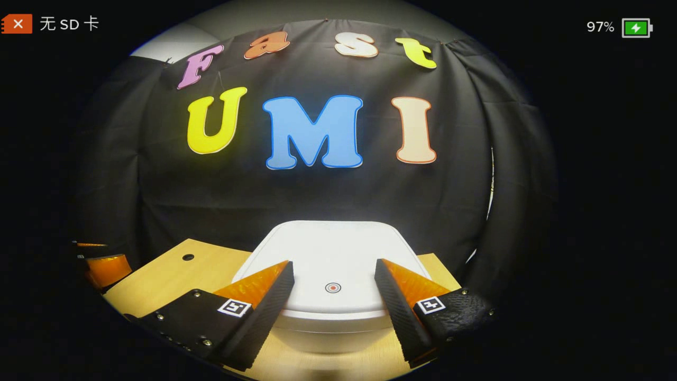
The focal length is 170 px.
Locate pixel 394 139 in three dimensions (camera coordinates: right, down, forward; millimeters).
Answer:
(199, -209, 514)

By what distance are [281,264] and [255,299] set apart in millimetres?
61

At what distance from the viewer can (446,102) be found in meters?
0.47

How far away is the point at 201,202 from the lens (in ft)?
1.71

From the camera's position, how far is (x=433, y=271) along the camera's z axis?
0.45 meters

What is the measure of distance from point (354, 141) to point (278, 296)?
507 mm

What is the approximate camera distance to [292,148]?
51.0cm

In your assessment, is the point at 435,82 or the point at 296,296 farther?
the point at 435,82

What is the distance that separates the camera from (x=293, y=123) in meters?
0.49

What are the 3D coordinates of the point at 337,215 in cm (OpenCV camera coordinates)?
(0.8, 7.8, 57.0)

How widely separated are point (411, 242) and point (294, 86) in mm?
781

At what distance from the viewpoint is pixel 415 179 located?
54.7 cm

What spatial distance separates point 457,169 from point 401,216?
12.43 inches

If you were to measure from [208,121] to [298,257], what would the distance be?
2.104 ft

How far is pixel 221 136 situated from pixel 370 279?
63.3 centimetres

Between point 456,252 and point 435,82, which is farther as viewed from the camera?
point 456,252

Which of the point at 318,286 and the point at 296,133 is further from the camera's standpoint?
the point at 296,133

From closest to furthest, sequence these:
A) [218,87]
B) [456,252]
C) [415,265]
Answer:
[415,265], [218,87], [456,252]

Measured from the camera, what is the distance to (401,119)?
49.6cm

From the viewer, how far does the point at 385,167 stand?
536 millimetres

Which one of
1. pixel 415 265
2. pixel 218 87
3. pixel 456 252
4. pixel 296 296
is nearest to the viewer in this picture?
pixel 296 296

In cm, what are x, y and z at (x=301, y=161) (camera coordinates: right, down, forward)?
(-10.6, -11.9, 52.2)

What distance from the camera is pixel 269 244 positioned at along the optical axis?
0.717 ft
